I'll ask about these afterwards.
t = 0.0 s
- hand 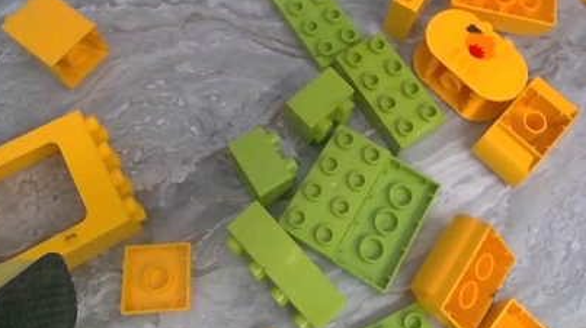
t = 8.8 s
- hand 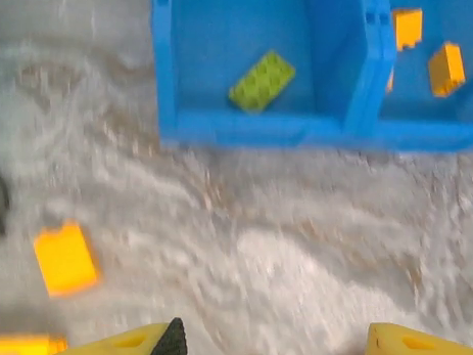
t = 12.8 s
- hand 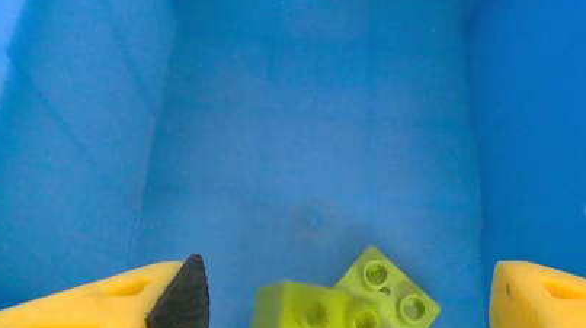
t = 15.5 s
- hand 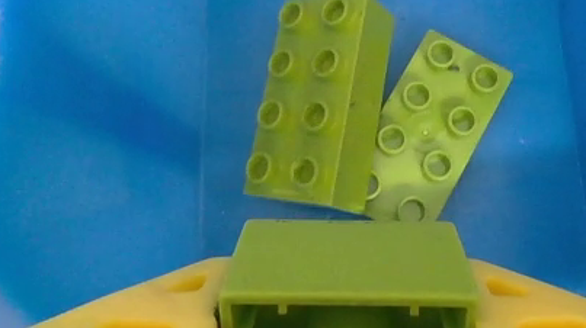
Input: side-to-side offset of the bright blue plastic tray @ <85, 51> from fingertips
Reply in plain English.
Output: 0.052 m to the left, more or less.
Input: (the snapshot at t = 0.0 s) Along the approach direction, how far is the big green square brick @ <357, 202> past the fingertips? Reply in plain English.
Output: About 0.165 m, forward only.
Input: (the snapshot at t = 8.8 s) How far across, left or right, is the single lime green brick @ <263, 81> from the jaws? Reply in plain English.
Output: Roughly 0.009 m to the left.
